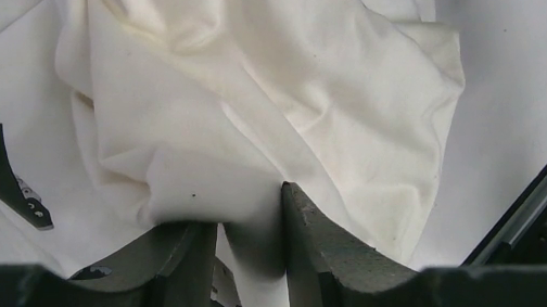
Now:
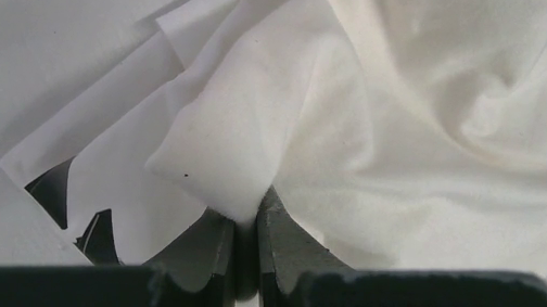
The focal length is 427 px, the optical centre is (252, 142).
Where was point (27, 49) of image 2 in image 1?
out of view
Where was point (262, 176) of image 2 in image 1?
moved
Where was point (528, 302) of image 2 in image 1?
on the gripper
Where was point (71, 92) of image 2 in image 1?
out of view
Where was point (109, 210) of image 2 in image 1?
out of view
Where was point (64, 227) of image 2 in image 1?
out of view
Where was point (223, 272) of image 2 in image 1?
on the gripper
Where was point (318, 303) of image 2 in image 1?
on the gripper
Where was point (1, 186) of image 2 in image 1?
out of view
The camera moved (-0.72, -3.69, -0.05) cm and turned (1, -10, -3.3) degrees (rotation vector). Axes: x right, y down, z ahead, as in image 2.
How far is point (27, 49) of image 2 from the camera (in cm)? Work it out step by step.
Same point in image 1: out of view, so can't triangulate
Estimated depth ≈ 19.8 cm
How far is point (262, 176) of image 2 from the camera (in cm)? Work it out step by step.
Same point in image 1: it moved, so can't triangulate
Estimated depth ≈ 12.1 cm
